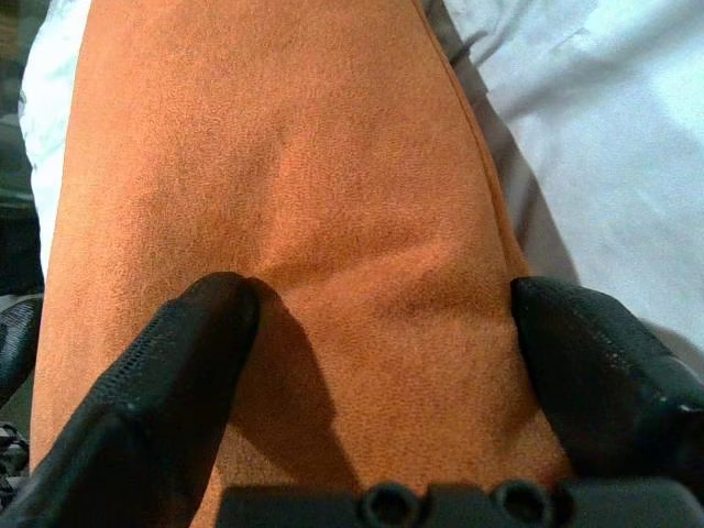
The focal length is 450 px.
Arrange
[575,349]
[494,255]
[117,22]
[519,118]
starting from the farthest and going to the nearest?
[117,22]
[519,118]
[494,255]
[575,349]

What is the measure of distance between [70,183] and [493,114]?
13.0 cm

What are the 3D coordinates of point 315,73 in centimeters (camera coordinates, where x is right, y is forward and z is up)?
(-1.0, 11.5, 4.9)

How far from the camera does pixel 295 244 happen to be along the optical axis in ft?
0.345

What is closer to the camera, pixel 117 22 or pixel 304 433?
pixel 304 433

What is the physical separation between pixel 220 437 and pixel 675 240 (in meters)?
0.108

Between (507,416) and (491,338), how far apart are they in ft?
0.050

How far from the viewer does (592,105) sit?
11.8cm

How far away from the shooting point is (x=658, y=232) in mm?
106

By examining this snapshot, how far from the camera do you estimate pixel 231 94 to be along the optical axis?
119mm

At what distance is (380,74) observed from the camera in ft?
0.380

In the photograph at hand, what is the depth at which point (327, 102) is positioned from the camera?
11.2 centimetres

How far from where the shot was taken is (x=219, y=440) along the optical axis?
0.082 metres

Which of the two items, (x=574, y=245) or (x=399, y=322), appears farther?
(x=574, y=245)

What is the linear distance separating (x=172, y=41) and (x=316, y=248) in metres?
0.081

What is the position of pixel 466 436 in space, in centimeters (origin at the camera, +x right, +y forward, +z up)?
(2.2, 8.4, -3.3)

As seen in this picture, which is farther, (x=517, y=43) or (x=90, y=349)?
(x=517, y=43)

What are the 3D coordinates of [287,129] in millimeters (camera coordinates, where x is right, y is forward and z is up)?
(-16, 112, 33)

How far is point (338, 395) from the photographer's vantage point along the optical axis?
3.63 inches

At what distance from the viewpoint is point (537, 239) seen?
0.117 meters

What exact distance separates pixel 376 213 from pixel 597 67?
0.246ft

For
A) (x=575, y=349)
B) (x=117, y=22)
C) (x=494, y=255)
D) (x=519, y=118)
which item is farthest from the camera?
(x=117, y=22)

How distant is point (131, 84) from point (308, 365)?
0.103 m
